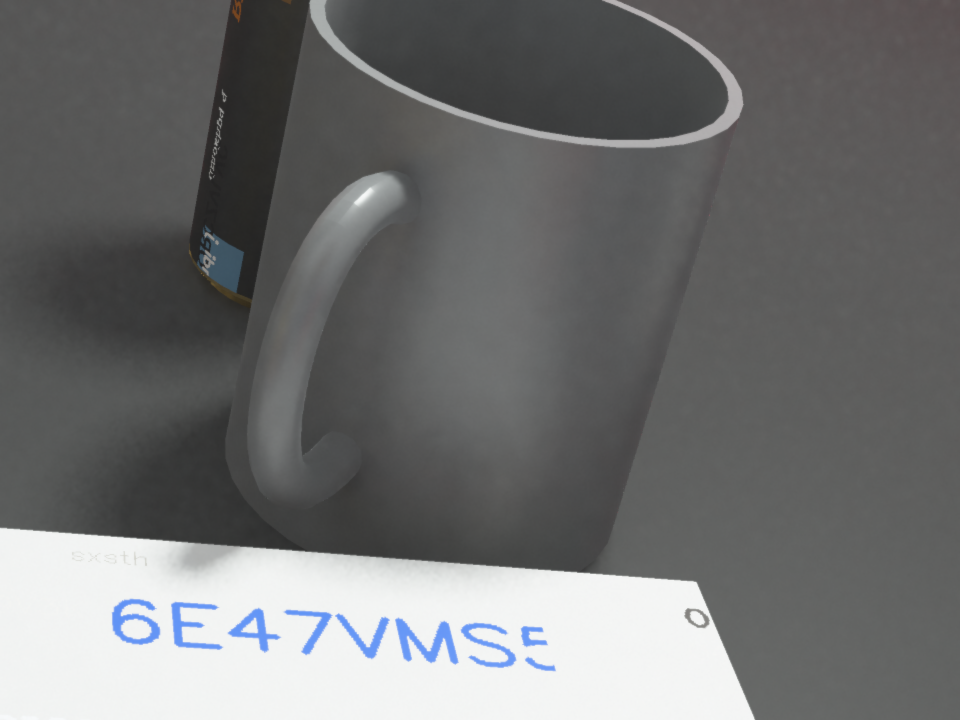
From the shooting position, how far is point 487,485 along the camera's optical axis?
422 millimetres

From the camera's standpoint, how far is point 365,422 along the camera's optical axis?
1.371 ft

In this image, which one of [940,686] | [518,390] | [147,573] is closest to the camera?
[147,573]

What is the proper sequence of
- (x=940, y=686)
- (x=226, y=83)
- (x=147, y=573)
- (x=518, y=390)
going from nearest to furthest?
1. (x=147, y=573)
2. (x=518, y=390)
3. (x=940, y=686)
4. (x=226, y=83)

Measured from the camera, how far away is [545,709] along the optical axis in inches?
14.49

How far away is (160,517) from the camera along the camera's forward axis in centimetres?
43.5

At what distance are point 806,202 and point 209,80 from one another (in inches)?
7.42

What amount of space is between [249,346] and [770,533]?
129 mm

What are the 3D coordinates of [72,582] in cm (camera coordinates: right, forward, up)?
(-7.2, 36.9, -3.9)

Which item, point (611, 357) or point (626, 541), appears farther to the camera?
point (626, 541)

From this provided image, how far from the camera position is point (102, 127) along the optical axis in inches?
23.22

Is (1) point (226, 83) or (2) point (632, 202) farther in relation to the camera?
(1) point (226, 83)

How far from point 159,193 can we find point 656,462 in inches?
6.25

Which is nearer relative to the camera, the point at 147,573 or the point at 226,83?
the point at 147,573

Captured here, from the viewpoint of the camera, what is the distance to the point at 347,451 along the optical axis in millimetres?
419

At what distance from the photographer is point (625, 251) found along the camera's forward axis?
402 mm

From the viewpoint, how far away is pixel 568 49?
18.27 inches

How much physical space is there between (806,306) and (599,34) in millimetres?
157

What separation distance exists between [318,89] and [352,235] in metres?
0.043

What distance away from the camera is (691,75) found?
44.4 centimetres

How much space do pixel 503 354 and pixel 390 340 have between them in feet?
0.073

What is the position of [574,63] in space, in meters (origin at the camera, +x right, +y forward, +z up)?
(0.021, 0.465, 0.066)

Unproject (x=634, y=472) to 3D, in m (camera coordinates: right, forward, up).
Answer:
(0.036, 0.493, -0.026)
